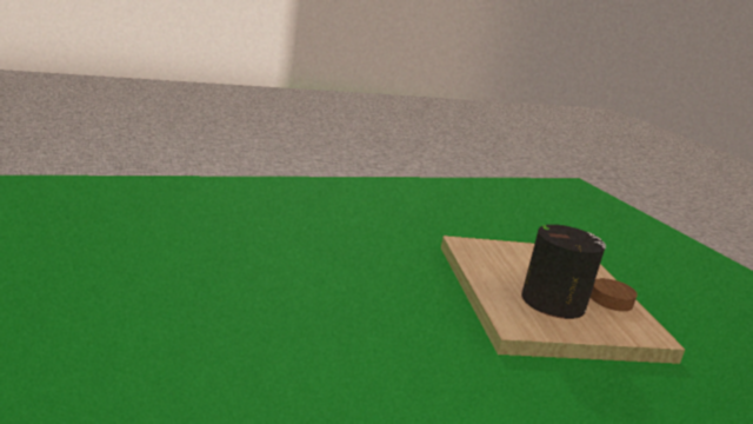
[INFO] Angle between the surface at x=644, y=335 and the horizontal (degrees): 0 deg
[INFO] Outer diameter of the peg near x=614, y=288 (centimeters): 3.2cm
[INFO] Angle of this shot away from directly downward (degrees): 69 deg
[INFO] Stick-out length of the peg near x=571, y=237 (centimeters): 5.1cm
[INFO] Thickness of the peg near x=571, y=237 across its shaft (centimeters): 4.6cm
